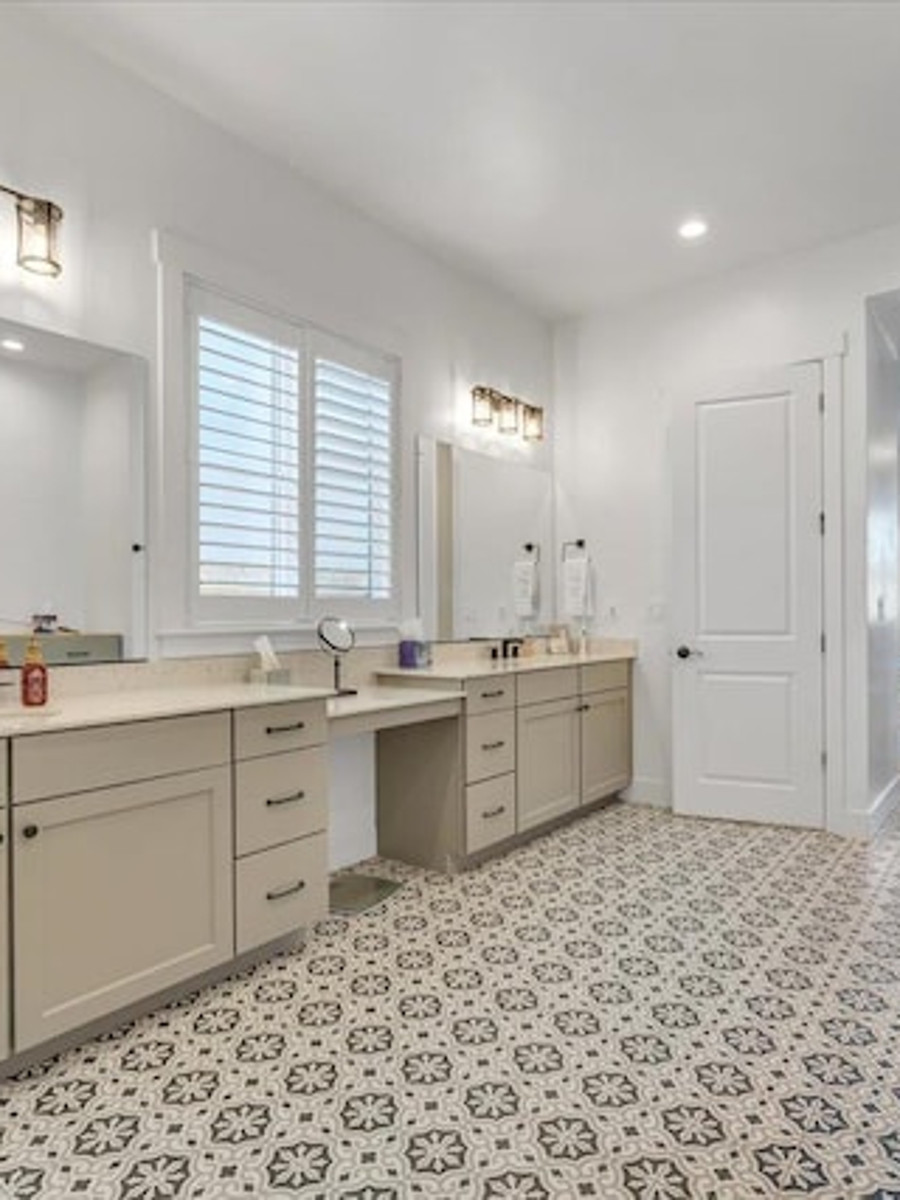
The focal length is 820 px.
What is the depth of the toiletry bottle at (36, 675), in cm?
241.4
